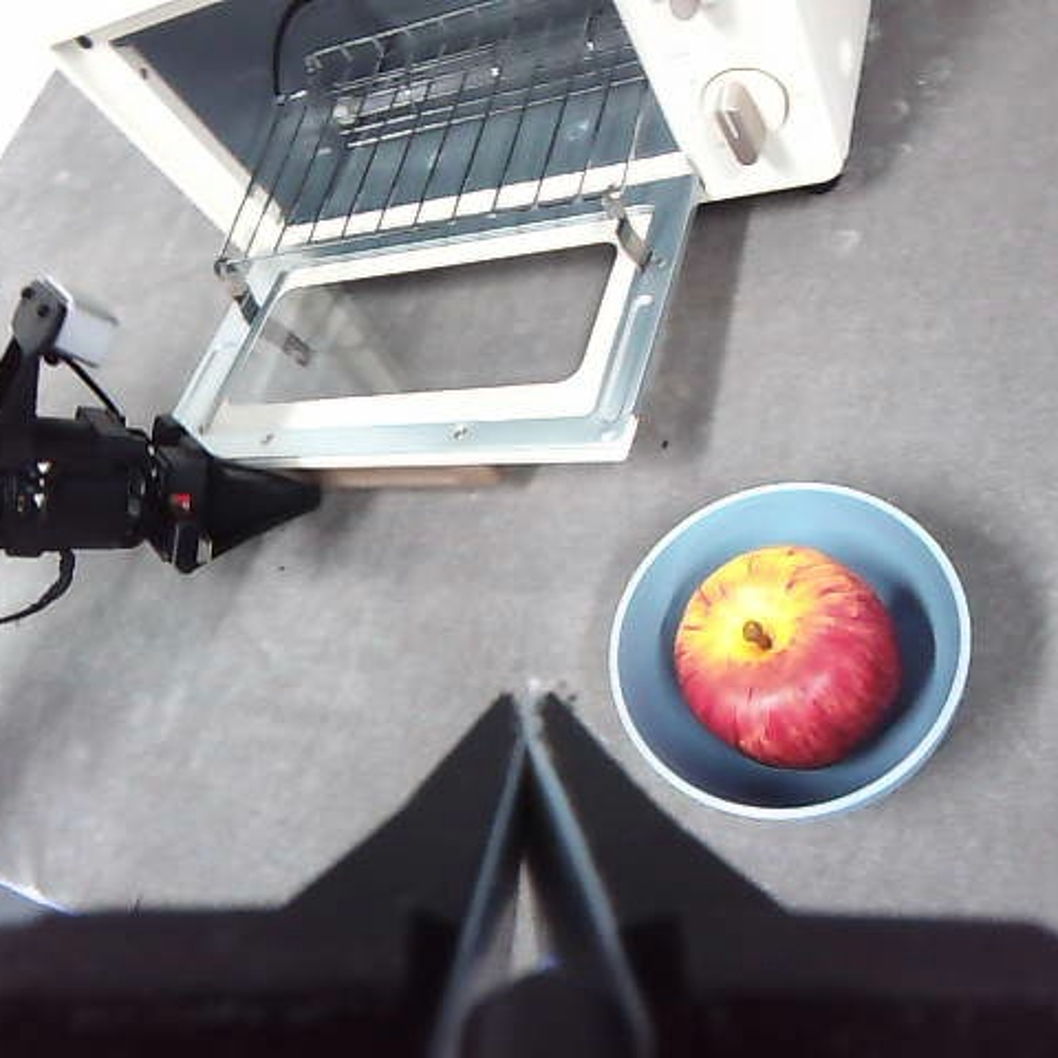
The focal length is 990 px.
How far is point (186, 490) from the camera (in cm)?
47.4
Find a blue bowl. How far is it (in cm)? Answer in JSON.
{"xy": [792, 516], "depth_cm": 37.0}
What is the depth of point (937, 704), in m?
0.326
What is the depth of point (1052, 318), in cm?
40.9
